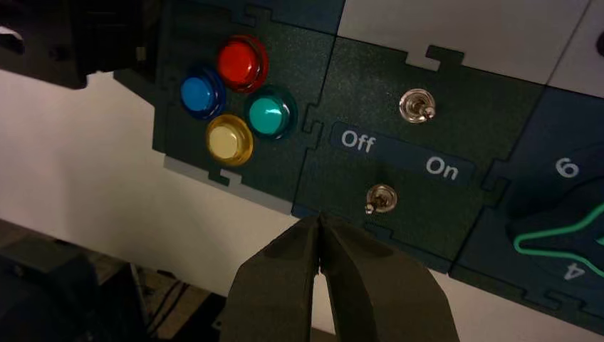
Question: How far into the scene is pixel (584,71), counting from the camera (centimeters)? Just the number.
Answer: 13

Question: what is distance between pixel (483,298) and the bottom switch at pixel (382,199)
Use centimeters. Just the number.
Answer: 15

Question: How far does the bottom switch at pixel (382,199) lie from the point of view of this shot (centimeters)? Just the number.
Answer: 17

Question: Check the photo: how much farther is pixel (179,268) than pixel (483,298) (centimeters)? Just the number.
Answer: 12

Question: is pixel (24,215) nearer to camera compared to pixel (544,286)
Answer: No

Question: Give me the range from the camera to pixel (144,212). Use centimeters. Just the number.
Answer: 35

Question: What is the distance between the camera and pixel (570,166) (centimeters)? Just the number.
Answer: 14

